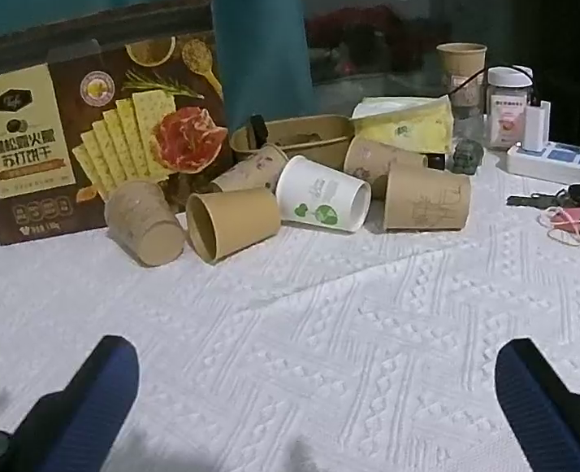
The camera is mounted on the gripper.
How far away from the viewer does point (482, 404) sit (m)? The camera is 0.303 m from point (482, 404).
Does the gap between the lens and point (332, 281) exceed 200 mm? yes
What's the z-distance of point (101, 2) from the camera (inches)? It's roughly 23.5 in from the lens.
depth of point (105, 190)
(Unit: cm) 58.2 cm from the camera.
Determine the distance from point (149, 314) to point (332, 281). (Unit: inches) Around 6.6 in, point to point.
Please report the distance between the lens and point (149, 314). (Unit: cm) Its depth is about 43.7 cm.
